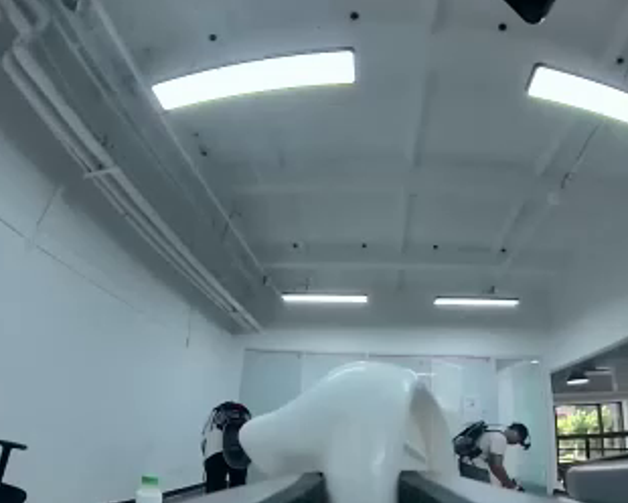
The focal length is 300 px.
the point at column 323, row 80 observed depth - 1.7 m
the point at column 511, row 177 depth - 3.1 m
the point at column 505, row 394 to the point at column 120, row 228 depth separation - 1.1 m
